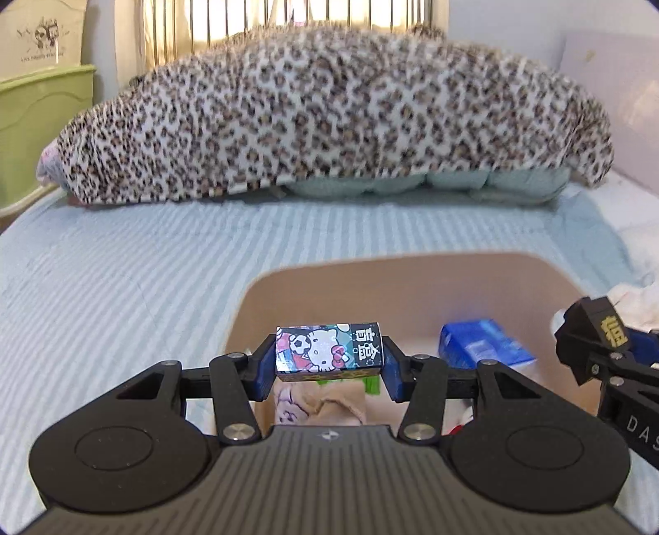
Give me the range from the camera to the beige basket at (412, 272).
10.8 inches
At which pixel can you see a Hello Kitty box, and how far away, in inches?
(328, 348), 5.3 inches
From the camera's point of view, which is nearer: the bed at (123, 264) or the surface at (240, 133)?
the bed at (123, 264)
